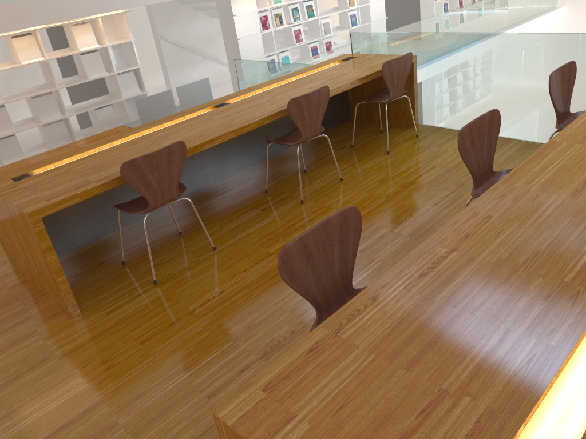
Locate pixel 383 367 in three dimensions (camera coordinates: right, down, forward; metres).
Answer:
(0.20, 0.34, 1.15)

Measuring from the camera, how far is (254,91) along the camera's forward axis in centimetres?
384

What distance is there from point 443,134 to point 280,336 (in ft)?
8.64

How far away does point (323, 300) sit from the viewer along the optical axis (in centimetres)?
166

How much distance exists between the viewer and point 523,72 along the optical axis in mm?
3587

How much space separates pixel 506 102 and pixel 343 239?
2.68 m

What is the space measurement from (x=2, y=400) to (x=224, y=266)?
46.9 inches

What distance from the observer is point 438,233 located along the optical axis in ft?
5.35

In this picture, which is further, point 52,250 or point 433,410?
point 52,250

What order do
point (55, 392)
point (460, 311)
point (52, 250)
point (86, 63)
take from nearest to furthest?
point (460, 311), point (55, 392), point (52, 250), point (86, 63)

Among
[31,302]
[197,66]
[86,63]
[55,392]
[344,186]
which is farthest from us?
[197,66]

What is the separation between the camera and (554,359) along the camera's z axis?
1.10 m

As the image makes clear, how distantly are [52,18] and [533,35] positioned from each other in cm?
400

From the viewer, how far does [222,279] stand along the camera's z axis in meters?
2.70

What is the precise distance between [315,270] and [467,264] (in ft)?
1.51

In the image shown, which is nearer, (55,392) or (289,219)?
(55,392)

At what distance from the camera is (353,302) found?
1.38 metres

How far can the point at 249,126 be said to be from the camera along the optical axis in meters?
3.10

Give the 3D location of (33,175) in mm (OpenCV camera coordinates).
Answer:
(-1418, -239, 2772)

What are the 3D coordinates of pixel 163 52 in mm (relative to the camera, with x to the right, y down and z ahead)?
(-2309, -2995, 9080)

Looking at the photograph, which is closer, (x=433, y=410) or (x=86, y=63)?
(x=433, y=410)

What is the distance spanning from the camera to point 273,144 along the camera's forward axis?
4.26m

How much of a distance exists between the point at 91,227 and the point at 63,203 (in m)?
0.93
